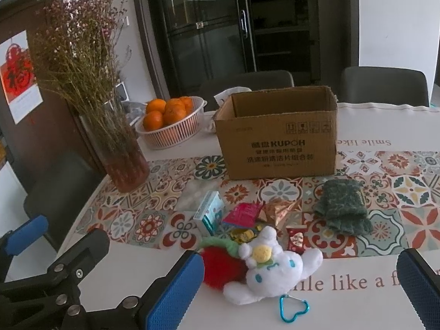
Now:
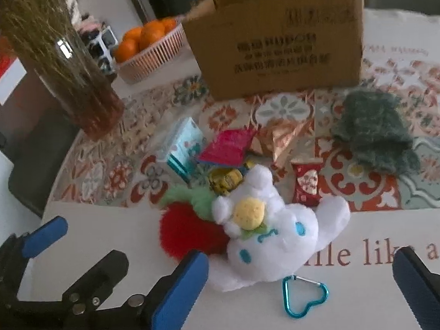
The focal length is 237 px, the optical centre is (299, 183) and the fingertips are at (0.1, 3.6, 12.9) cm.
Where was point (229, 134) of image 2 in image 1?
[245, 206]
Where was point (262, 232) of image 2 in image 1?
[269, 264]
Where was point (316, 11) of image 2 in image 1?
[305, 124]
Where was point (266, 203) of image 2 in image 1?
[272, 248]
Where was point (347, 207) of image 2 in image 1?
[321, 254]
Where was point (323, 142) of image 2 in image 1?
[307, 215]
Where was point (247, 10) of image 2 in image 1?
[260, 120]
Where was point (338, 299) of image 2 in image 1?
[316, 311]
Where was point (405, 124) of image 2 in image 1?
[363, 201]
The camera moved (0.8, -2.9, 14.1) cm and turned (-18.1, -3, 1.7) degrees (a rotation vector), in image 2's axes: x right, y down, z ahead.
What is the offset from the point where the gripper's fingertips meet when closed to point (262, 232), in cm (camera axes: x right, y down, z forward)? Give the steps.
Match in image 1: (269, 264)
Lens distortion: too large to triangulate
Depth by eye ≈ 18.1 cm
Right of the camera ≈ -2.9 cm
Down from the camera ≈ 3.9 cm
From the fingertips = (right, down, depth) − fingertips = (-2.9, 3.9, 18.1) − (0.1, 3.6, 12.9) = (-3.0, 0.3, 5.2) cm
If I closed now, would that point be between the fingertips? no
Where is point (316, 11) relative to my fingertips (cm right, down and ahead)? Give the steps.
Match in image 1: (305, 124)
Lens distortion: too large to triangulate
Depth by eye ≈ 22.4 cm
Right of the camera ≈ 1.9 cm
Down from the camera ≈ -20.3 cm
From the fingertips = (right, down, depth) − fingertips = (1.9, -20.3, 22.4) − (0.1, 3.6, 12.9) = (1.8, -23.9, 9.5) cm
If I closed now, would that point be between the fingertips? no
